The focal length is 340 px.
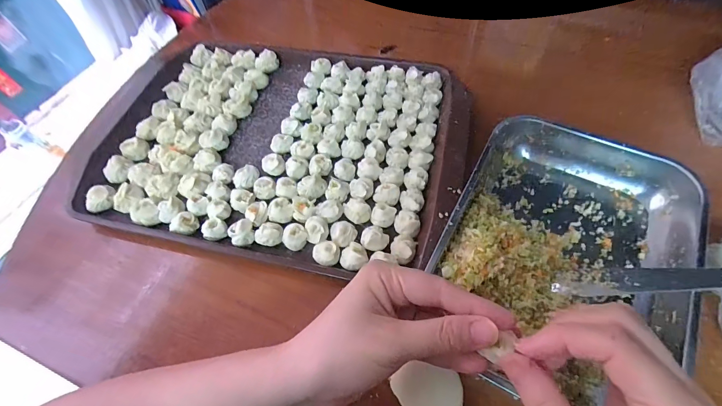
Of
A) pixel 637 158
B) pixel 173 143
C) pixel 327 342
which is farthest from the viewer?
pixel 173 143

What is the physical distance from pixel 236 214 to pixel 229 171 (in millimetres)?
50

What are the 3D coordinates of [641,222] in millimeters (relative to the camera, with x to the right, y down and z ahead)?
(269, 19, 326)

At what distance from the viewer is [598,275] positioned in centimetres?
27.6

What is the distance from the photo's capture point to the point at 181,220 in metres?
0.34

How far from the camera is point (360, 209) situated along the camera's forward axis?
33.4 cm

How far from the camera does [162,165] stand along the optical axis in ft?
1.27

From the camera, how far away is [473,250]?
0.914 ft

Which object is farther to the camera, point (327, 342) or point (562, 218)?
point (562, 218)

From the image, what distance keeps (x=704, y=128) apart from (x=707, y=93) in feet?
0.12

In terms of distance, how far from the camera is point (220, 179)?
1.200 ft

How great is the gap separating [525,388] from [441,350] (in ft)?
0.15

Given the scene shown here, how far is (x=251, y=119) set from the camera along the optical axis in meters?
0.43

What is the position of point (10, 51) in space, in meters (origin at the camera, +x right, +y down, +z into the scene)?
(-1.169, -0.507, 1.135)

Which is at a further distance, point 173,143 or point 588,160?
point 173,143

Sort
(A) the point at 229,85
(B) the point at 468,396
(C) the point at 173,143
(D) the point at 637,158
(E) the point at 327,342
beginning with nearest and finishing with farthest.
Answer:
(E) the point at 327,342 < (B) the point at 468,396 < (D) the point at 637,158 < (C) the point at 173,143 < (A) the point at 229,85

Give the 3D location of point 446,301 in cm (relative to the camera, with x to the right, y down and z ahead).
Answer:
(5.2, 6.0, 20.6)

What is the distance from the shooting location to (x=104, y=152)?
1.272 ft

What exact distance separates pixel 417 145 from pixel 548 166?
0.14 meters

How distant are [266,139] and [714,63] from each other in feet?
1.69

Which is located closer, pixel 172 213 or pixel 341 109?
pixel 172 213

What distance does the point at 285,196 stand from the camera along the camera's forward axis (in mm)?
353

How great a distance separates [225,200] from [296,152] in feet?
0.30
